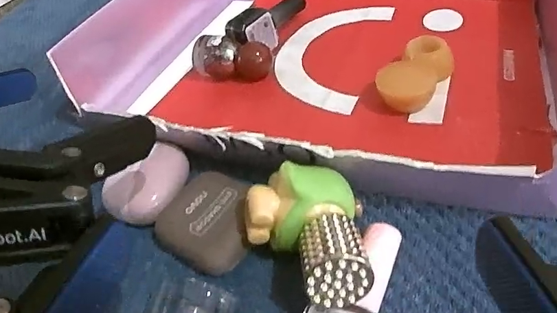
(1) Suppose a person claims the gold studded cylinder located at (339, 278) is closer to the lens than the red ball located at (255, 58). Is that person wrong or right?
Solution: right
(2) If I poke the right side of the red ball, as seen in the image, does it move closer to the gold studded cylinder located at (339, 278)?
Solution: no
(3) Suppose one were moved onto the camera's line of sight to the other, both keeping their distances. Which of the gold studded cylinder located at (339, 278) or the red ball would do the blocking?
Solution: the gold studded cylinder
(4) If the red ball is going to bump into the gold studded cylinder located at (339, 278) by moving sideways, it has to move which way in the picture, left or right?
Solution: right
